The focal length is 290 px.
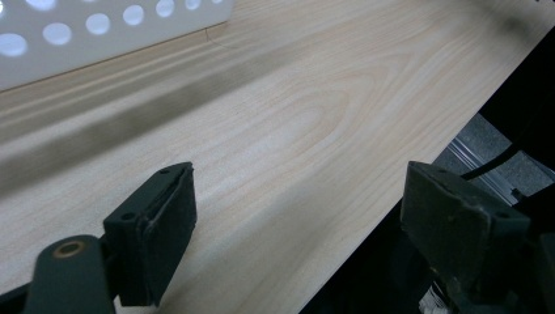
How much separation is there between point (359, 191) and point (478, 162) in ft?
3.810

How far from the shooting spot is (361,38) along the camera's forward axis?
19.9cm

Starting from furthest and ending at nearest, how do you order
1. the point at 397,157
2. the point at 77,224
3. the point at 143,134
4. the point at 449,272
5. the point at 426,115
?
the point at 426,115 → the point at 397,157 → the point at 143,134 → the point at 77,224 → the point at 449,272

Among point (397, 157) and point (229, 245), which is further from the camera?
point (397, 157)

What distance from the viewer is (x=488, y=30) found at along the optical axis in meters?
0.261

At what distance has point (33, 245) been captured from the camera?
9.2cm

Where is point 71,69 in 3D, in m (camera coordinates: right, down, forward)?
(-0.089, -0.038, 0.122)

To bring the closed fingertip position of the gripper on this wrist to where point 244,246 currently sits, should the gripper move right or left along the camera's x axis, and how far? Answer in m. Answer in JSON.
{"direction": "left", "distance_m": 0.023}

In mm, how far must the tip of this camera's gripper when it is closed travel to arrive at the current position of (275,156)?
24

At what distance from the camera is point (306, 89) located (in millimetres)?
160

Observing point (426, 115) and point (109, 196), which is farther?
point (426, 115)

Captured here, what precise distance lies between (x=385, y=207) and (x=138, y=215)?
0.114m

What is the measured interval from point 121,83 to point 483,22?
0.312m

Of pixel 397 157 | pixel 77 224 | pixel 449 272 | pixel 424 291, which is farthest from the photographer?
pixel 424 291

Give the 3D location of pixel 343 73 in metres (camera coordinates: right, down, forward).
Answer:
(0.041, -0.052, 0.176)

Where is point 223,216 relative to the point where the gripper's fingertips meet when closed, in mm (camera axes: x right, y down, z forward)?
(-31, 16, 1)

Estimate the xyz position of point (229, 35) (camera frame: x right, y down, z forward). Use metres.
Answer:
(-0.028, -0.070, 0.163)

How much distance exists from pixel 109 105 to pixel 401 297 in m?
0.214

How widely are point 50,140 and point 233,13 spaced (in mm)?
120

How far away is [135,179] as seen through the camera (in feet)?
0.363

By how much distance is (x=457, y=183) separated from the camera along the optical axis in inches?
3.10

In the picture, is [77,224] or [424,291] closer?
[77,224]

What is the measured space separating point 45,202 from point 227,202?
63 millimetres

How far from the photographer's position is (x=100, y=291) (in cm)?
4.8

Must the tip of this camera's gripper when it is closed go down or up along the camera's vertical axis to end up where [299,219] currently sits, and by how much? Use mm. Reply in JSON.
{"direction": "down", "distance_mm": 19}

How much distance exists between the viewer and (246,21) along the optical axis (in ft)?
0.566

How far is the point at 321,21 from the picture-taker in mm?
195
